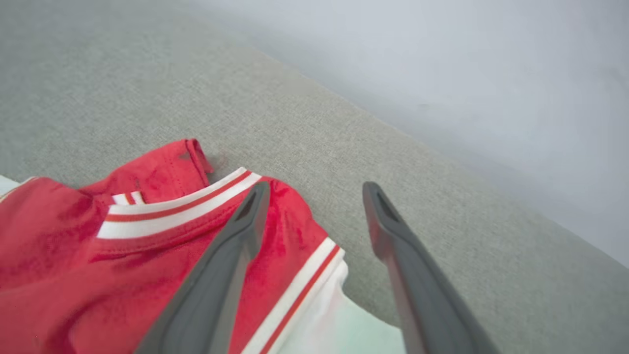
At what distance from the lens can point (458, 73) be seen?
32.1cm

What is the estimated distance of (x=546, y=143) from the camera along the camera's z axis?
325 mm

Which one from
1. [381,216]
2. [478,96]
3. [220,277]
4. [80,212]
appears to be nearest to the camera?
[220,277]

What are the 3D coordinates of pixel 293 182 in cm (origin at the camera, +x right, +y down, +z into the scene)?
(-1.5, 0.6, 18.6)

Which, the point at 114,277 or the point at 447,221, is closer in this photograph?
the point at 114,277

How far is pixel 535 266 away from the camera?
19.4 centimetres

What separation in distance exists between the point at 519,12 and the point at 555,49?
0.191 feet

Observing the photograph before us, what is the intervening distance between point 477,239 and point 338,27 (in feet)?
1.11

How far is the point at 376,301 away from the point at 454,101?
12.74 inches

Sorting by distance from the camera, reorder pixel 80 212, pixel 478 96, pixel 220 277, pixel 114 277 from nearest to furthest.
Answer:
1. pixel 220 277
2. pixel 114 277
3. pixel 80 212
4. pixel 478 96

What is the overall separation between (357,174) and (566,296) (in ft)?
0.67

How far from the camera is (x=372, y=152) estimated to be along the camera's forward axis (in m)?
0.22

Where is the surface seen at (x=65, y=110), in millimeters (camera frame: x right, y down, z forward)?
(-197, -51, 181)

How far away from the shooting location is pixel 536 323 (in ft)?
0.56

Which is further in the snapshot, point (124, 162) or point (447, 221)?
point (447, 221)

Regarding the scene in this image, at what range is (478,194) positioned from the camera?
218 mm

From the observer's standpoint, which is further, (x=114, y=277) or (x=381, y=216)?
(x=114, y=277)

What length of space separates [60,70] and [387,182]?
0.988 ft

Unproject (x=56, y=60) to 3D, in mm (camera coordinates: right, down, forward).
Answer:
(-232, -103, 202)

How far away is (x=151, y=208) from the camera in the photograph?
0.439 ft

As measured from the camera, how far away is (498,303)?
0.17 m

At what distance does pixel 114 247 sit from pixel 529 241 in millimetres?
311

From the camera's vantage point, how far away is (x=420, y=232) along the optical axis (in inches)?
7.35
